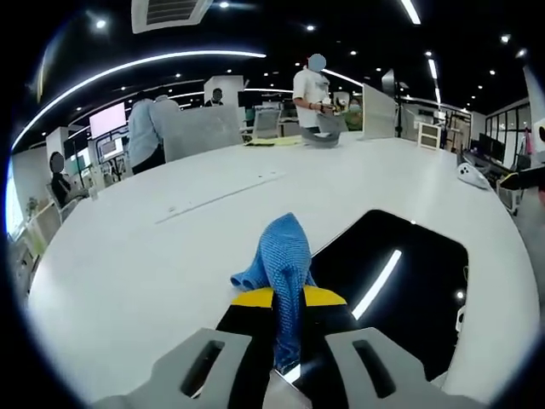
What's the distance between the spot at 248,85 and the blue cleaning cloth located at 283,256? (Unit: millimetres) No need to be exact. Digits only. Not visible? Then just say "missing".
6653
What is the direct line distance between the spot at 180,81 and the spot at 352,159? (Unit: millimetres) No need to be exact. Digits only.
6089
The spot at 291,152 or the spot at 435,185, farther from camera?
spot at 291,152
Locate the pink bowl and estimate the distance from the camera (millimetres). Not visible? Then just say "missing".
missing
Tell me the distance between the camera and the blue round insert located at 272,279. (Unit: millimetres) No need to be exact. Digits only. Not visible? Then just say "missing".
missing
